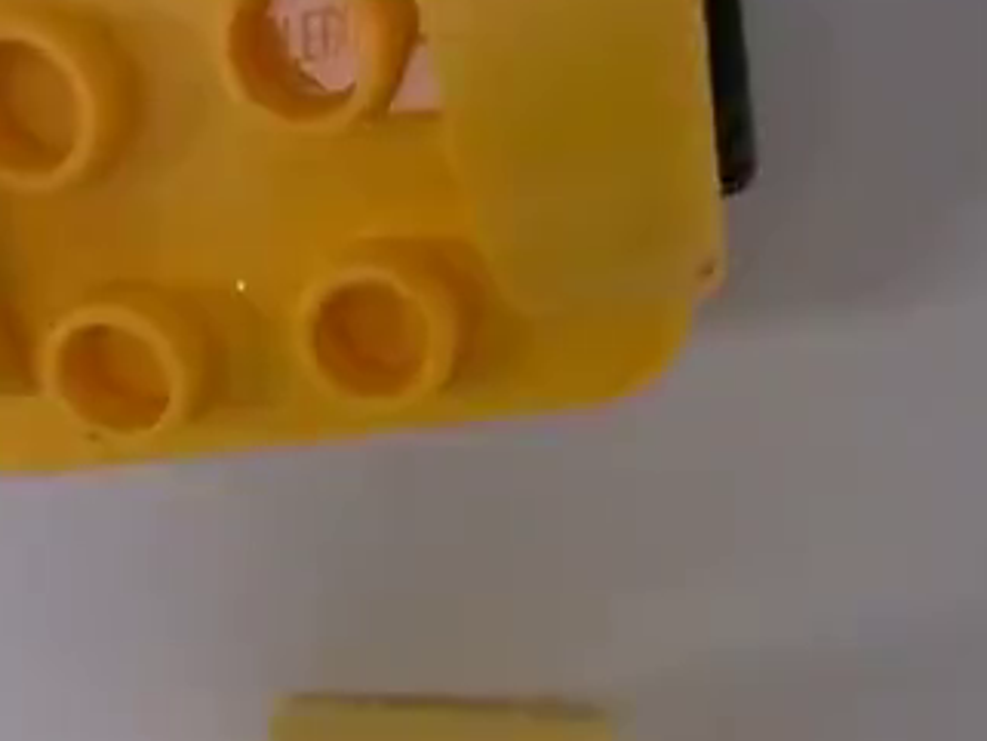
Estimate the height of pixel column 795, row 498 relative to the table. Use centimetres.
Its height is 0.0 cm.
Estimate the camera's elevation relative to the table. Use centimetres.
It's 8.3 cm up.
